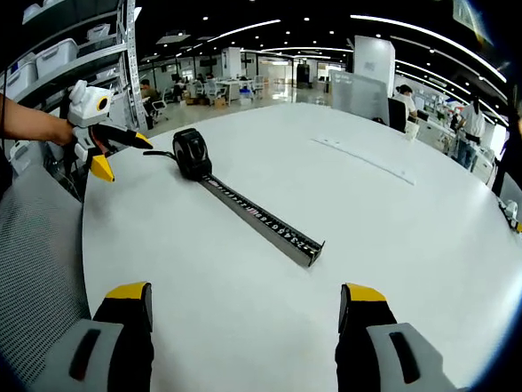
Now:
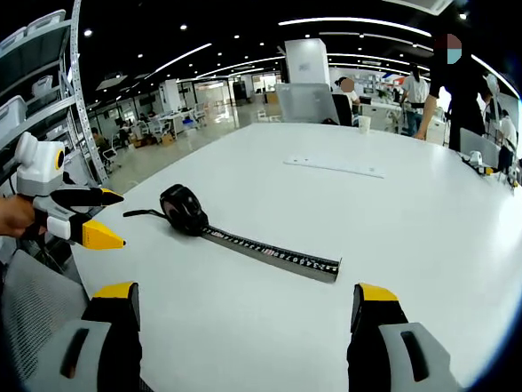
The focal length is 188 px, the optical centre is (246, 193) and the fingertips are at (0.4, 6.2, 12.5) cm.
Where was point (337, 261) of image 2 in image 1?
[320, 244]
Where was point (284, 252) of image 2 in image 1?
[268, 215]
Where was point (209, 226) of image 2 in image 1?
[210, 174]
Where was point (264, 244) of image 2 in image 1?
[251, 203]
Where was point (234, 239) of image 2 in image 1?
[226, 191]
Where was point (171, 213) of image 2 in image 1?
[178, 154]
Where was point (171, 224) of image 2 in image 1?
[179, 166]
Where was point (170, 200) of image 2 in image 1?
[179, 140]
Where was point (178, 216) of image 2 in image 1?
[183, 157]
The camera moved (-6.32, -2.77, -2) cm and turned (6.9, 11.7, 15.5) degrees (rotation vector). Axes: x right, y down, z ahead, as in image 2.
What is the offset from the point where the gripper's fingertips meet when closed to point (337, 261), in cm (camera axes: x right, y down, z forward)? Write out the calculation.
In image 1: (320, 244)
Lens distortion: too large to triangulate
Estimated depth ≈ 22.7 cm
Right of the camera ≈ 12.7 cm
Down from the camera ≈ 9.3 cm
Offset = (right, down, depth) − fingertips = (12.7, 9.3, 22.7) − (0.4, 6.2, 12.5) = (12.3, 3.1, 10.2) cm
Is that point where the fingertips would close? no
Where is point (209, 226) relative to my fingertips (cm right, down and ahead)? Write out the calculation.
In image 1: (210, 174)
Lens distortion: small
With the camera's turn undone = (210, 174) rotated by (-6.9, -11.7, -15.5) degrees = (168, 212)
Parallax in x = 168 − 209 = -41 px
Pixels from centre = 168 − 246 = -78 px
Depth = (focal length × move right − pixels from centre × move ahead) / parallax = (188 × (-6.32) − (-78) × (-2)) / (-41) = (-1188.16 − 156) / (-41) = -1344.16 / (-41) = 32.8 cm
Right of the camera = (x − centre x) × depth / focal length = (209 − 246) × 32.8 / 188 = -6.5 cm
Down from the camera = (y − centre y) × depth / focal length = (226 − 193) × 32.8 / 188 = 5.8 cm
Offset = (right, down, depth) − fingertips = (-6.5, 5.8, 32.8) − (0.4, 6.2, 12.5) = (-6.9, -0.4, 20.3) cm
Is that point where the fingertips would close? no
